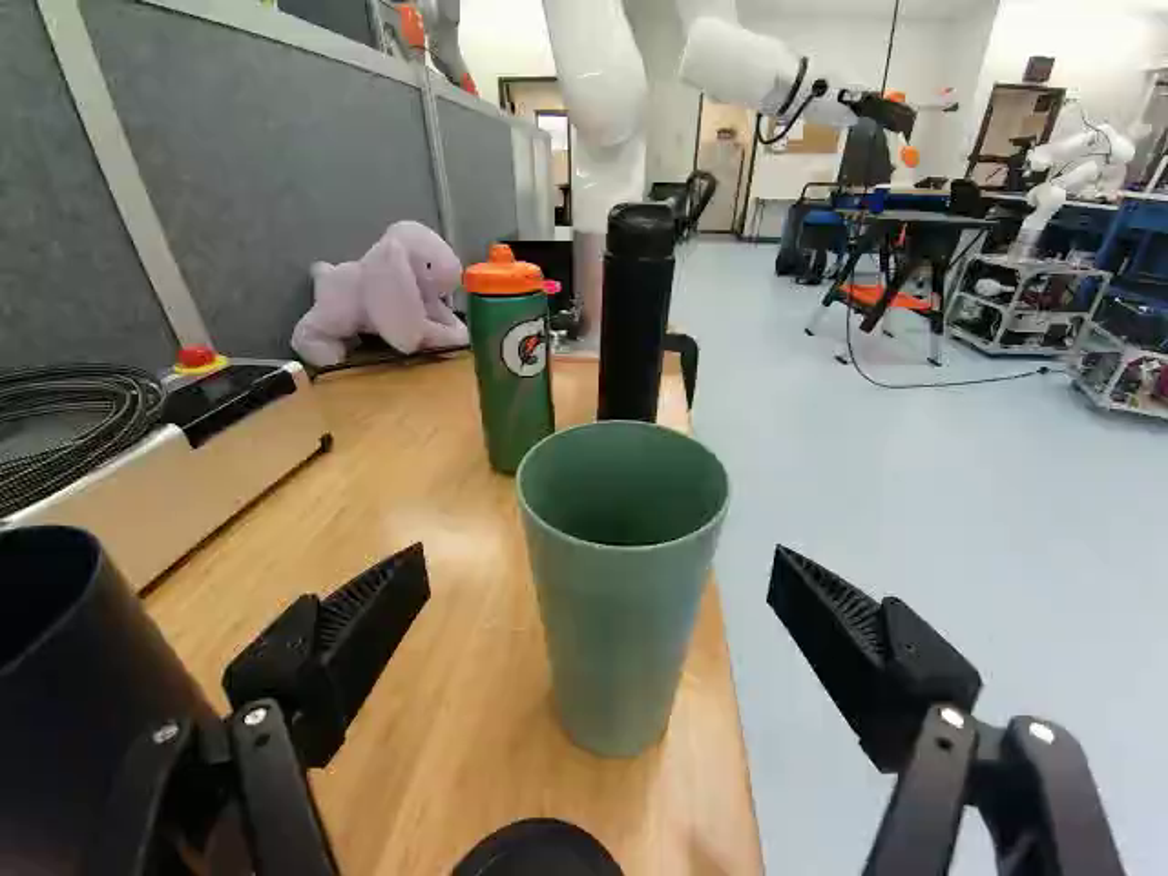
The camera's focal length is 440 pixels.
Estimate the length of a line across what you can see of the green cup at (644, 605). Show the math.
Physical span ≈ 16.1 cm
Edges: (610, 423), (666, 724)
Span in pixels = sqrt((666 - 610)^2 + (724 - 423)^2) = 306 px
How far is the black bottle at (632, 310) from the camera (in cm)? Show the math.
Physical span ≈ 6.9 cm
Edges: (603, 308), (668, 313)
Span in pixels = sqrt((668 - 603)^2 + (313 - 308)^2) = 65 px
Distance = focal length * physical span / span in pixels = 440 * 6.9 / 65 = 46.7 cm
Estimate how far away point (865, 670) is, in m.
0.118
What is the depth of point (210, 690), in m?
0.266
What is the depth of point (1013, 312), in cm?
269.2
